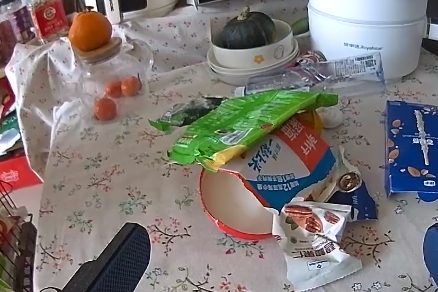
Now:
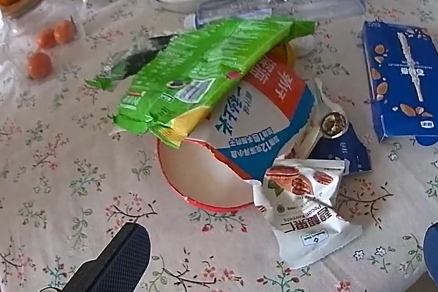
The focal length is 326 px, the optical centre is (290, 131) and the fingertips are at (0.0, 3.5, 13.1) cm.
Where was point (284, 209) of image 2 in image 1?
[296, 241]
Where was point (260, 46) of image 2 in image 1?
[290, 108]
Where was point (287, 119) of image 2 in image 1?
[308, 170]
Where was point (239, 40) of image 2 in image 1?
[276, 104]
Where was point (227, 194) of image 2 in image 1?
[251, 225]
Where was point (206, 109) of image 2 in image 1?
[241, 148]
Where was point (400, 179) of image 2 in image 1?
[403, 229]
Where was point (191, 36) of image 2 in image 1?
[239, 100]
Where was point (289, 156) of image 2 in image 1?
[306, 200]
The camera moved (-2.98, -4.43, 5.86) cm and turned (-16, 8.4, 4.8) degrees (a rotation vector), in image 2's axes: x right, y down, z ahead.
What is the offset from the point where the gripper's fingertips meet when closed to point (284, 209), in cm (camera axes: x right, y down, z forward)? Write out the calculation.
Match in image 1: (296, 241)
Lens distortion: small
Corrected for the turn = (296, 241) rotated by (16, -8.4, -4.8) degrees = (254, 148)
Shift in y = 148 − 209 = -61 px
Pixels from centre = 148 − 131 = 17 px
Depth = (focal length × move down − pixels from centre × move ahead) ÷ shift = (326 × (-4.43) − 17 × 5.86) ÷ (-61) = (-1444.18 − 99.62) ÷ (-61) = -1543.8 ÷ (-61) = 25.3 cm
Right of the camera = (x − centre x) × depth ÷ focal length = (284 − 290) × 25.3 ÷ 326 = -0.5 cm
Down from the camera = (y − centre y) × depth ÷ focal length = (209 − 131) × 25.3 ÷ 326 = 6.1 cm
From the fingertips = (right, down, depth) − fingertips = (-0.5, 6.1, 25.3) − (0.0, 3.5, 13.1) = (-0.5, 2.6, 12.2) cm
Between the fingers? no
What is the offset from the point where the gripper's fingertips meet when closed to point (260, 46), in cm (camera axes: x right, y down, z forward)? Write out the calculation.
Match in image 1: (290, 108)
Lens distortion: too large to triangulate
Depth by eye ≈ 24.8 cm
Right of the camera ≈ -2.4 cm
Down from the camera ≈ -6.6 cm
From the fingertips = (right, down, depth) − fingertips = (-2.4, -6.6, 24.8) − (0.0, 3.5, 13.1) = (-2.4, -10.1, 11.7) cm
Between the fingers? no
